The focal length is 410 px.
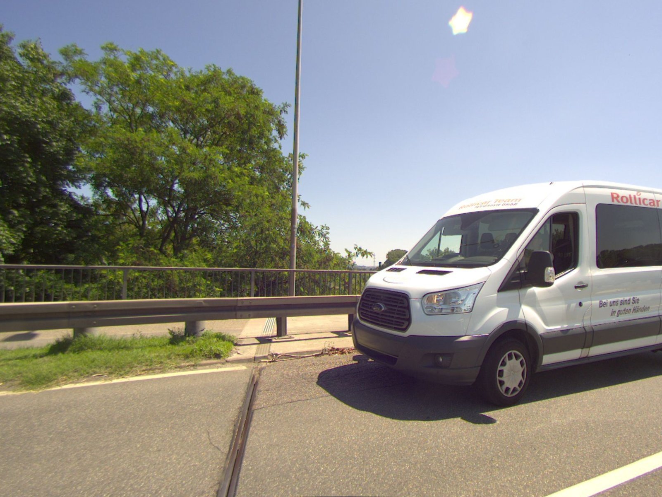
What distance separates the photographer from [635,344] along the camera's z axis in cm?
513

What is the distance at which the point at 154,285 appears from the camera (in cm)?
837

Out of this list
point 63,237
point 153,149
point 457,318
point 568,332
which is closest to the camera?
point 457,318

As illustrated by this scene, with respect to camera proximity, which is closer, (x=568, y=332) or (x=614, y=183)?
(x=568, y=332)

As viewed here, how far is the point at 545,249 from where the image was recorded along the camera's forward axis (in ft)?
14.2

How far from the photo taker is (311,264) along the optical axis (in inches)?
458

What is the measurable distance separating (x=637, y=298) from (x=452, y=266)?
2.51 m

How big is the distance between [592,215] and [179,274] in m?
7.86

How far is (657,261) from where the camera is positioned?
17.3 ft

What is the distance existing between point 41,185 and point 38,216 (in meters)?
2.50

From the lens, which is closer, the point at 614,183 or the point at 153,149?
the point at 614,183

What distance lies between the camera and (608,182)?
5028 millimetres

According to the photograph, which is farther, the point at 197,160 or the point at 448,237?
the point at 197,160

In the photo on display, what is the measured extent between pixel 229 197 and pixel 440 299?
10602 millimetres

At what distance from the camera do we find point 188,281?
9135mm

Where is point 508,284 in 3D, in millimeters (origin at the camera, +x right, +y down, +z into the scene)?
(1832, 353, 4125)

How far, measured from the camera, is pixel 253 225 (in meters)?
9.76

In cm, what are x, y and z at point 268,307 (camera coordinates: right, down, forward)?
(-94, 85, 617)

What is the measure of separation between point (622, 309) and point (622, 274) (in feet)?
1.39

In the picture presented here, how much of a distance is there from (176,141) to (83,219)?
150 inches

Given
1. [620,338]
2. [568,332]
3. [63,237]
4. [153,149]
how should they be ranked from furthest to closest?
1. [63,237]
2. [153,149]
3. [620,338]
4. [568,332]

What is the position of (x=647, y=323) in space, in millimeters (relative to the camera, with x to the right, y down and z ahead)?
(4055, 921, 5061)

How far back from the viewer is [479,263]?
461 centimetres
